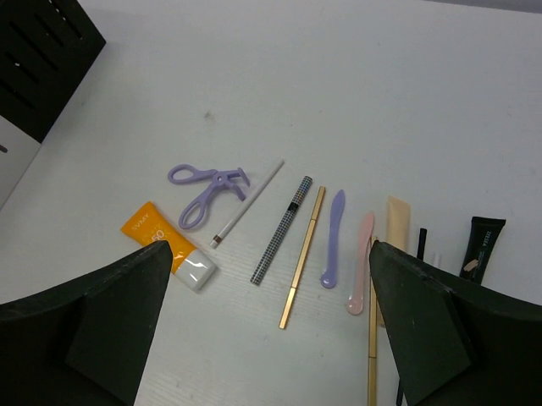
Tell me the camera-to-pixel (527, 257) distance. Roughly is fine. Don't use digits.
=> thirty-one centimetres
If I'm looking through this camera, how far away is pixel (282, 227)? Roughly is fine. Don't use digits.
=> thirty-five centimetres
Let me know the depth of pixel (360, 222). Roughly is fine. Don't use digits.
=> thirty-five centimetres
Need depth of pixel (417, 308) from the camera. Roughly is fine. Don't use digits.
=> ten centimetres
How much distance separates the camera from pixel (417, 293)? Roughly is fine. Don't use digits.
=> ten centimetres
